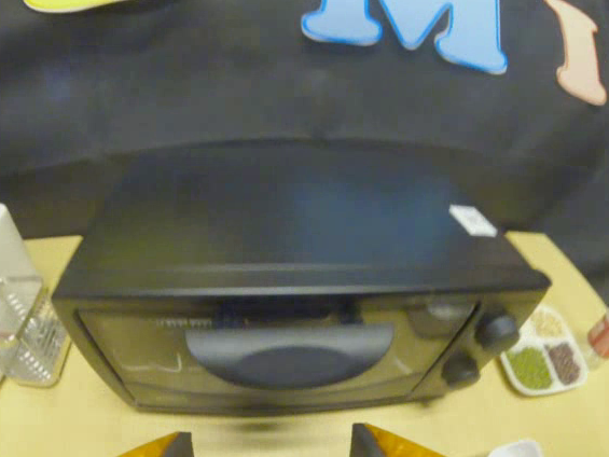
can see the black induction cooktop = 0
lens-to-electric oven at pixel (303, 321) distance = 19.3cm
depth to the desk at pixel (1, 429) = 20.1cm
